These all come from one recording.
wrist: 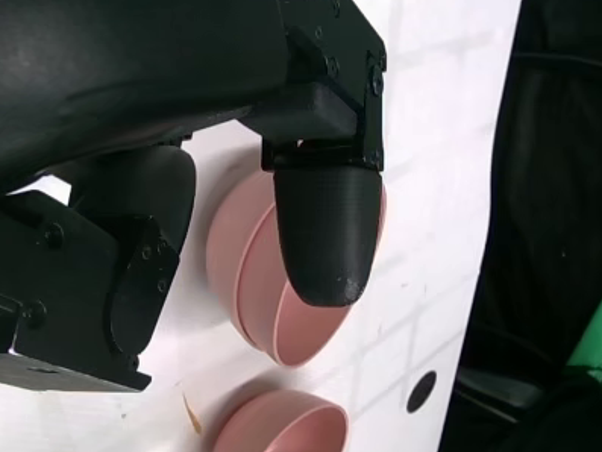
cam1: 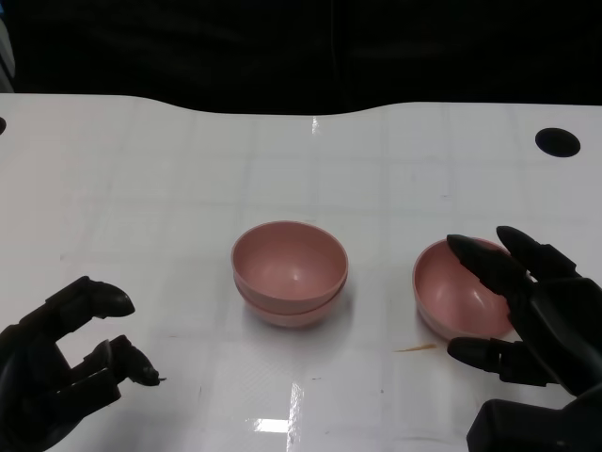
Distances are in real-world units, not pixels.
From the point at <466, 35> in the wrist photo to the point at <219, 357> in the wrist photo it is 0.316 m.
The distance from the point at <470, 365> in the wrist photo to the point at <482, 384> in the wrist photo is 0.062 m.
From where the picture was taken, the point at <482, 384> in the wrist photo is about 1.013 m away.
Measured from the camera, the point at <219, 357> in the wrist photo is 0.415 m away.
